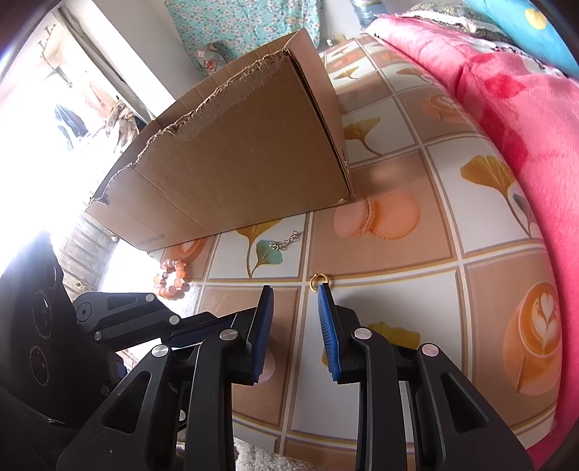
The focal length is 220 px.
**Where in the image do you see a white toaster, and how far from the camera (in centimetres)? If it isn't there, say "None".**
None

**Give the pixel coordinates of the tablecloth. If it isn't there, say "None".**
(398, 254)

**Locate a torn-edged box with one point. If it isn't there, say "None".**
(235, 163)

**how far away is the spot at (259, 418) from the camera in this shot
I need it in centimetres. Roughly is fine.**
10 cm.

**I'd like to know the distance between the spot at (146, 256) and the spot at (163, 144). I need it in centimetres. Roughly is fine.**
22 cm.

